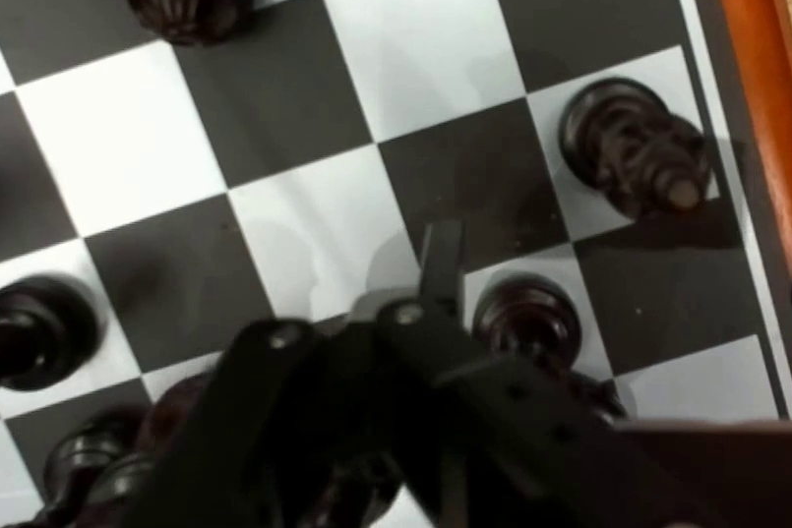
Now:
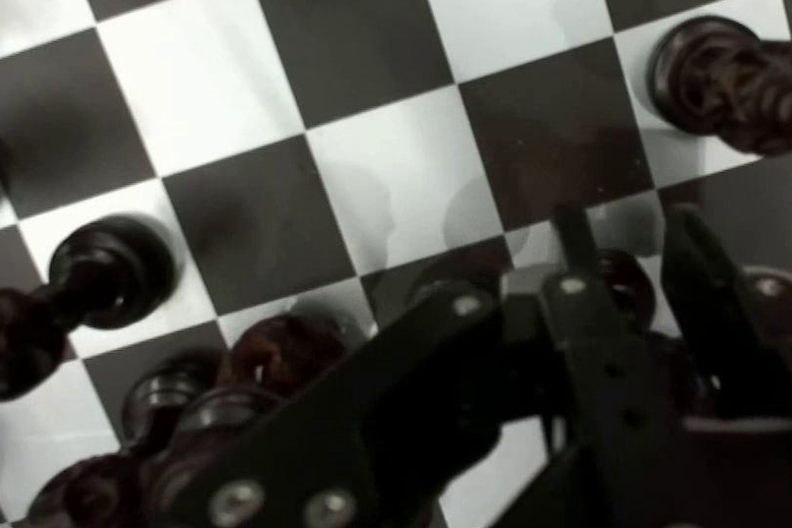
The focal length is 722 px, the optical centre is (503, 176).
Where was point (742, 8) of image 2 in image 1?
[646, 70]
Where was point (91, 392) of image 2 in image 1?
[14, 452]
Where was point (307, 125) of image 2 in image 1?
[229, 184]
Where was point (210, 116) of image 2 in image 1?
[131, 177]
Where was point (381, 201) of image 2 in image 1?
[304, 257]
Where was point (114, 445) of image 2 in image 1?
[32, 512]
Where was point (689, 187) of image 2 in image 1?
[603, 239]
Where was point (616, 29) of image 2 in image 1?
[528, 89]
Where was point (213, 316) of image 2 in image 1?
[137, 373]
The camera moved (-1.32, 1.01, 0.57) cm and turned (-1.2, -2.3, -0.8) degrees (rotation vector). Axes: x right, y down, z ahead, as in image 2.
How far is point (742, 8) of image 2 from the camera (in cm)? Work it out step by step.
In image 1: (646, 70)
Lens distortion: small
Without the rotation = (646, 70) rotated by (1.2, 2.3, 0.8) degrees = (678, 56)
Shift in x = 678 - 742 = -64 px
Pixels from centre = 678 - 503 = 175 px
Depth = (focal length * move right - pixels from centre * move ahead) / shift = (722 * (-1.32) - 175 * 0.57) / (-64) = (-953.04 - 99.75) / (-64) = -1052.79 / (-64) = 16.4 cm
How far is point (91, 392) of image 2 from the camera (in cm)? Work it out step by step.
In image 1: (14, 452)
Lens distortion: small
Without the rotation = (14, 452) rotated by (1.2, 2.3, 0.8) degrees = (55, 422)
Shift in x = 55 - 91 = -36 px
Pixels from centre = 55 - 503 = -448 px
Depth = (focal length * move right - pixels from centre * move ahead) / shift = (722 * (-1.32) - (-448) * 0.57) / (-36) = (-953.04 - (-255.36)) / (-36) = -697.68 / (-36) = 19.4 cm
